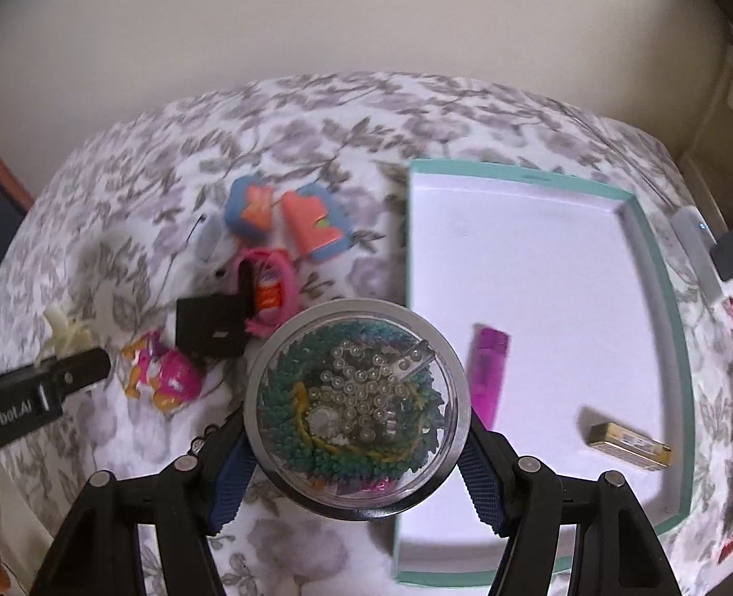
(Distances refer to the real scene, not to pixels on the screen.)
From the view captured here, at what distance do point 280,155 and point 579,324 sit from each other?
0.320 metres

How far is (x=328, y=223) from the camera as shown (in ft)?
0.770

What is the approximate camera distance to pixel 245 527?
15.8cm

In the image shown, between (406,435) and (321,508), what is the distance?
0.033 metres

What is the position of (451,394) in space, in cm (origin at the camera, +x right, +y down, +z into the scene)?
(2.7, 2.9, 9.3)

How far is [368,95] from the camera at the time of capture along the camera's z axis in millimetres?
348

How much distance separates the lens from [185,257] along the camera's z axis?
10.20 inches

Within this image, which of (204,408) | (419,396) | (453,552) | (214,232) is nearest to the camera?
(419,396)

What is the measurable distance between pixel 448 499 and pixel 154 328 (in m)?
0.260

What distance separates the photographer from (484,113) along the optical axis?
319 mm

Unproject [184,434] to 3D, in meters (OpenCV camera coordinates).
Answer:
(-0.131, 0.098, 0.188)

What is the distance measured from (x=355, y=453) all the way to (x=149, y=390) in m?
0.211

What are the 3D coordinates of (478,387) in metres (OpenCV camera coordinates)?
(0.068, 0.053, 0.180)

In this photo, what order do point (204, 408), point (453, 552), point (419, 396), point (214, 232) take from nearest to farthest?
point (419, 396) < point (453, 552) < point (204, 408) < point (214, 232)

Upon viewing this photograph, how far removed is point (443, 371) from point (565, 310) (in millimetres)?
163

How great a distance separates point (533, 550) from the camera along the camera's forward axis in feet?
0.136

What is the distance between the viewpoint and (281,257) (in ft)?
0.683

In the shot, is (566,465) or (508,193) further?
(508,193)

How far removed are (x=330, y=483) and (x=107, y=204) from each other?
47.0cm

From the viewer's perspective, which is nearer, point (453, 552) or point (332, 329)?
point (332, 329)

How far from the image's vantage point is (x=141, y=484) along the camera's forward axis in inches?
2.34

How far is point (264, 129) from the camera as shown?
1.077ft

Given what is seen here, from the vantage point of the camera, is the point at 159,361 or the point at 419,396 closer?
the point at 419,396
